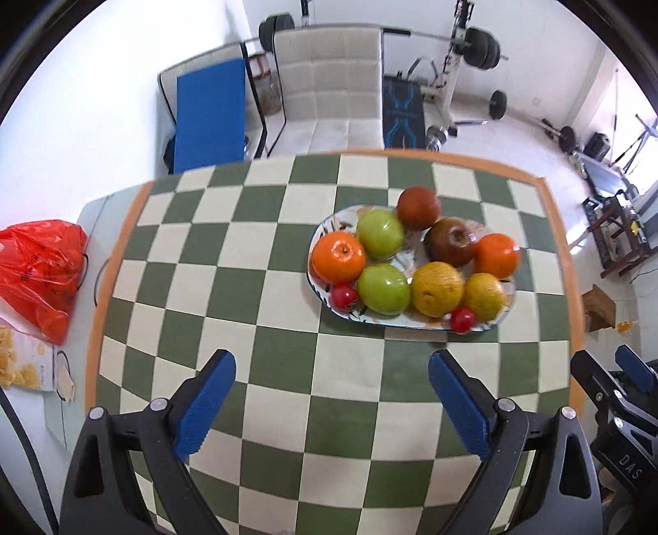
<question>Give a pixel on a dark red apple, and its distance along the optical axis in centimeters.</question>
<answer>(452, 242), 25.4 centimeters</answer>
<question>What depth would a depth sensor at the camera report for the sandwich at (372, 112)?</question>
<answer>Sandwich not visible.</answer>
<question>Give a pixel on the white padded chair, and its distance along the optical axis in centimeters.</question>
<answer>(329, 91), 75.6 centimeters</answer>
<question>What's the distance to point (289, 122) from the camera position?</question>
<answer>Around 87.8 centimeters.</answer>
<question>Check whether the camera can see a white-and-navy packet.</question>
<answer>No.</answer>
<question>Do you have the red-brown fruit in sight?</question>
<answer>Yes.</answer>
